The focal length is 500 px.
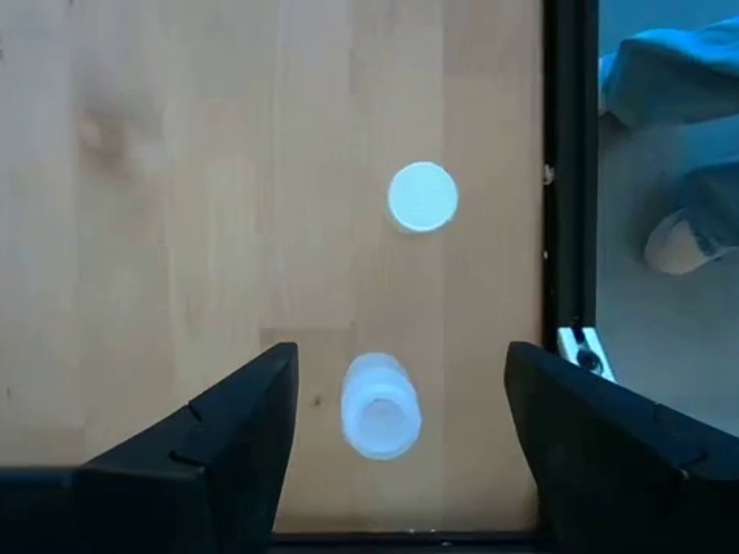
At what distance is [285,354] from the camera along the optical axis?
9.7cm

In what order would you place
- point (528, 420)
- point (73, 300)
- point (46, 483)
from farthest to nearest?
point (73, 300) > point (528, 420) > point (46, 483)

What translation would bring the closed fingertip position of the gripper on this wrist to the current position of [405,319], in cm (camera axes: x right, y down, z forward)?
(1.2, 0.2, 14.9)

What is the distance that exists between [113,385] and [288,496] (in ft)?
0.357

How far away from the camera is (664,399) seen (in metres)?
1.056

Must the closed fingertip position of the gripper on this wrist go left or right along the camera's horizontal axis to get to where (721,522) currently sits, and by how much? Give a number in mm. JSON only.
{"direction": "right", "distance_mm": 29}

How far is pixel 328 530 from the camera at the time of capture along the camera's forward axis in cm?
26.0

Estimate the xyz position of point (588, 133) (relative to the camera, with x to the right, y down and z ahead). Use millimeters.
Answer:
(111, -73, 255)

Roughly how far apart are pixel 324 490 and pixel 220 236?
14.3 cm

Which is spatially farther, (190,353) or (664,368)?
(664,368)

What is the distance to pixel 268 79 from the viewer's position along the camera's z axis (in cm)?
25.1

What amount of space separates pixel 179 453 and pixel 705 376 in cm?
124.9

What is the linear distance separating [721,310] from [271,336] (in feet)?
3.680

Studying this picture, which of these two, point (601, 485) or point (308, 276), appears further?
point (308, 276)

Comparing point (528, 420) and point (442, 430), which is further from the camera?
point (442, 430)

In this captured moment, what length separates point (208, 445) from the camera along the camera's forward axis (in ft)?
0.204

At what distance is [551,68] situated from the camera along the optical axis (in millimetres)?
258

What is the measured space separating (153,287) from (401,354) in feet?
0.436

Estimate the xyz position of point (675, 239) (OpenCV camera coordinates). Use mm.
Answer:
(602, -74, 996)

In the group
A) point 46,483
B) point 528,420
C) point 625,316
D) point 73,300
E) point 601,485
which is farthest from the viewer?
point 625,316

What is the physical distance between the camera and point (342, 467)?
10.23 inches

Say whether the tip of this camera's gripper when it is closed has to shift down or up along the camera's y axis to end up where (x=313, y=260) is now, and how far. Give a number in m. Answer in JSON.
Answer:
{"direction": "up", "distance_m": 0.028}

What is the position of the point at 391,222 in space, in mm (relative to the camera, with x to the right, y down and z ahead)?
(11, -28, 255)

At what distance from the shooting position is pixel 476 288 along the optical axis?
0.850 ft

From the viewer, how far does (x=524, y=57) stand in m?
0.256

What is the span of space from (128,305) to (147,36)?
138 millimetres

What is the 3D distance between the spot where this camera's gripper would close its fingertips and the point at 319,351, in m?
0.152
